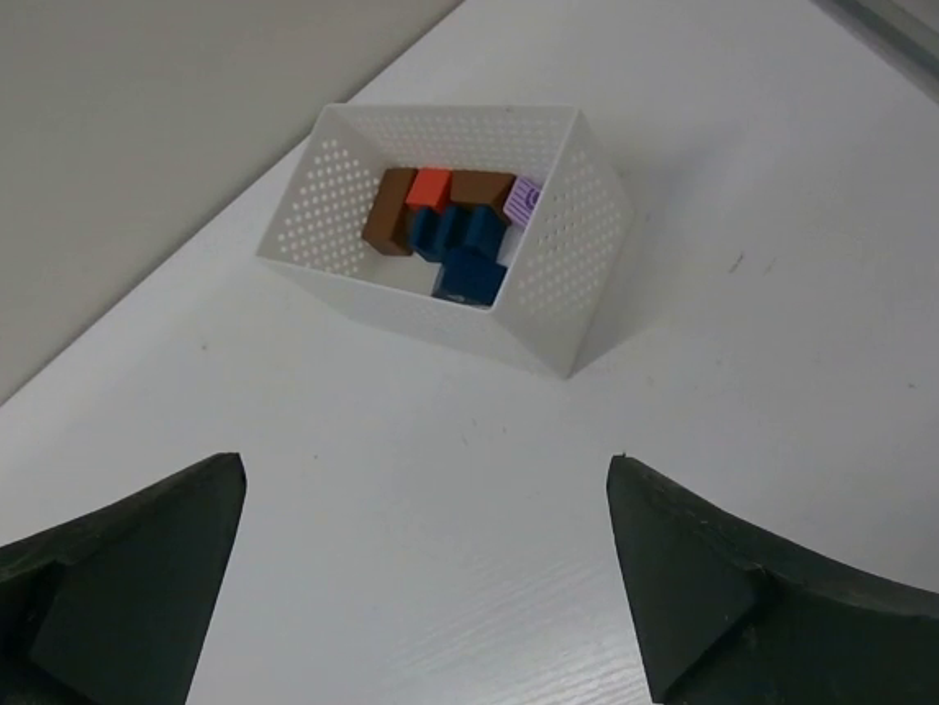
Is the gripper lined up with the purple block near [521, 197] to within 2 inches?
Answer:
Nope
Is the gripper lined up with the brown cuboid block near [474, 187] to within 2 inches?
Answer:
Nope
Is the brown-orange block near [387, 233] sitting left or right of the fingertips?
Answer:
left
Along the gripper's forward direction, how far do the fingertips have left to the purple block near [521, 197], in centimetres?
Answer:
27.8
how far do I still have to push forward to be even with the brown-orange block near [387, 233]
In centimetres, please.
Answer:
30.8
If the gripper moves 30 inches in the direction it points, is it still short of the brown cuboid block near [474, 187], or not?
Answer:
Nope
